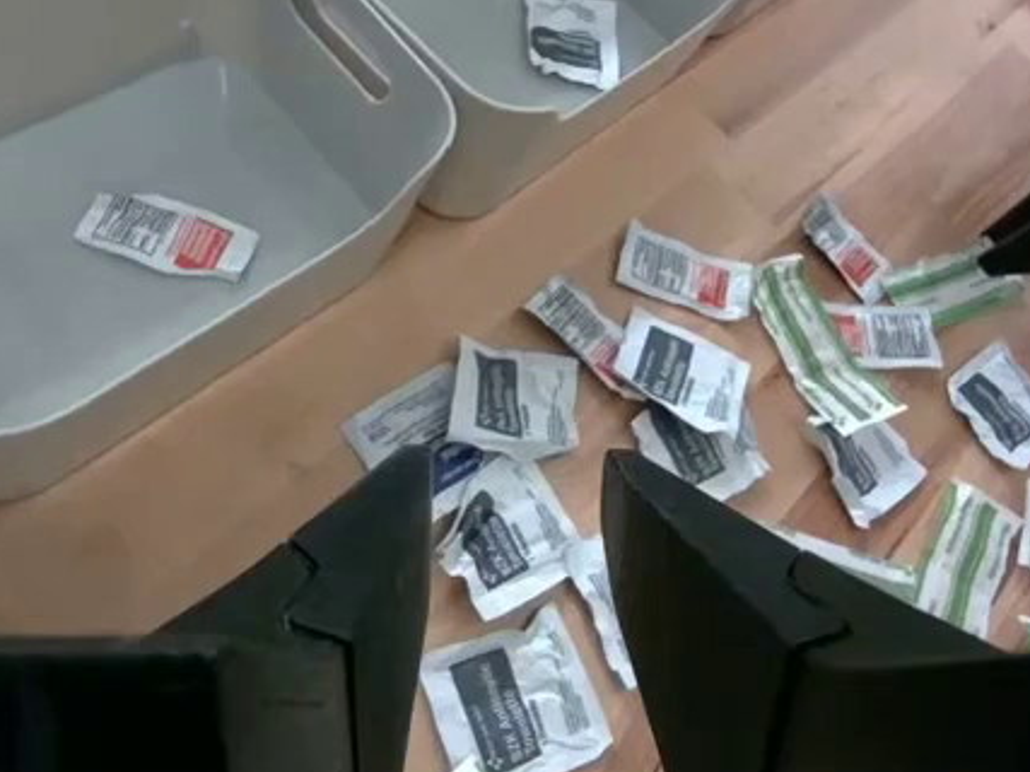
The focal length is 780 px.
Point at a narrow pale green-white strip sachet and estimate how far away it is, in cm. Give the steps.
Position in the image: (847, 394)
Opposite edges: (760, 267), (867, 422)
Apparent size = √((867 - 760)² + (422 - 267)²) = 188 px
Real size ≈ 8.3 cm
Distance = focal length × real size / apparent size = 780 × 8.3 / 188 = 34.4 cm
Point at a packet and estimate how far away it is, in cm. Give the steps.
Position in the image: (505, 681)
Opposite edges: (440, 738), (587, 677)
Apparent size = √((587 - 440)² + (738 - 677)²) = 159 px
Real size ≈ 5.4 cm
Distance = focal length × real size / apparent size = 780 × 5.4 / 159 = 26.5 cm
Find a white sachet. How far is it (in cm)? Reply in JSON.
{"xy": [515, 387], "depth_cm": 30.4}
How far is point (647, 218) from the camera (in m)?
0.360
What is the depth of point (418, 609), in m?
0.091
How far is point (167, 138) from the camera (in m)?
0.312
